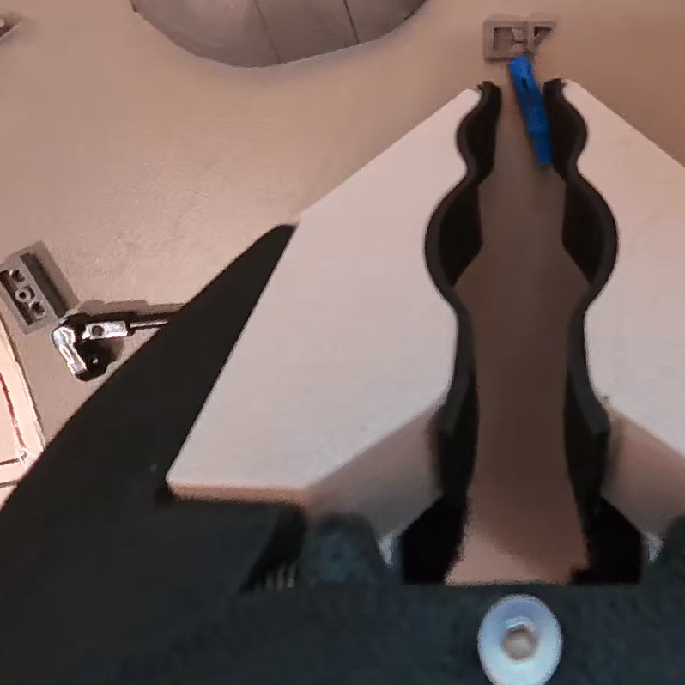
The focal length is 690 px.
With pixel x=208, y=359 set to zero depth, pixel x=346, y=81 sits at 63 millimetres.
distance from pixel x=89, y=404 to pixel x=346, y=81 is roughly 92 millimetres
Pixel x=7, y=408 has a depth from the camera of 191 millimetres.
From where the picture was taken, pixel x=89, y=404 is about 83 millimetres away.
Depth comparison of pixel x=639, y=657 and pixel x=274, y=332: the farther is pixel x=274, y=332.
